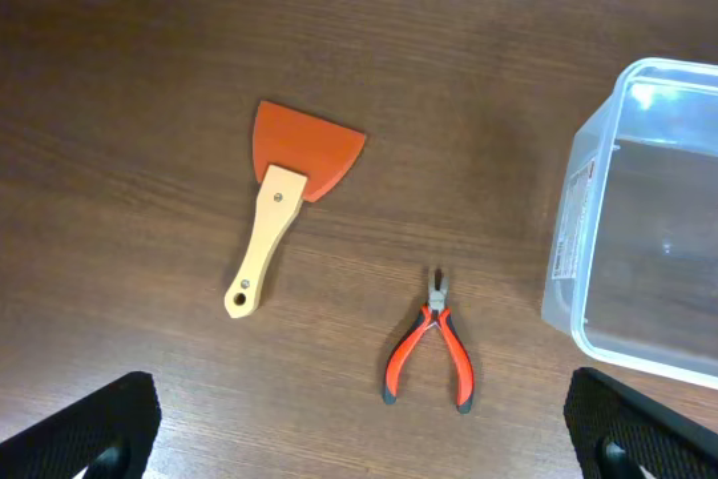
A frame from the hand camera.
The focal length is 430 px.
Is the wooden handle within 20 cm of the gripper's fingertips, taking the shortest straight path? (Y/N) N.
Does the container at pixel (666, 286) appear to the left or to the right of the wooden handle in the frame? Right.
